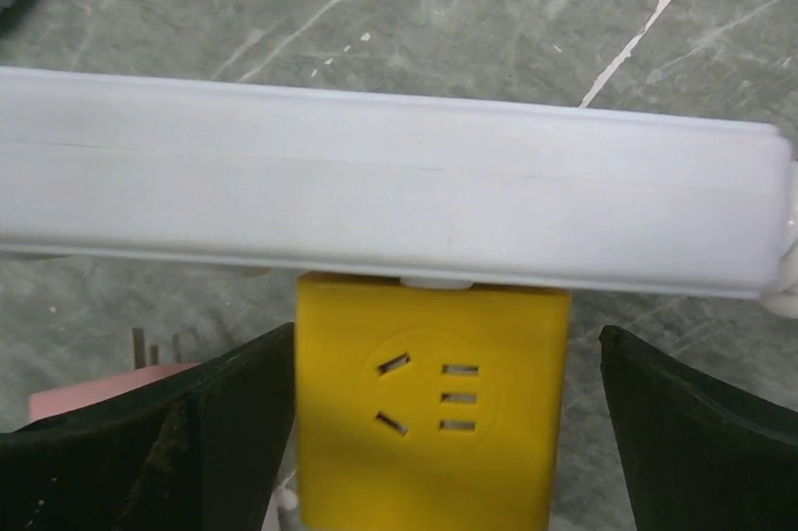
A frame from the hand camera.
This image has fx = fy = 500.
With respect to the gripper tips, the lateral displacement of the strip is 0.008m left.
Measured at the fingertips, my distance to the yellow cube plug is 0.051m.
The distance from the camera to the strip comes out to 0.073m.
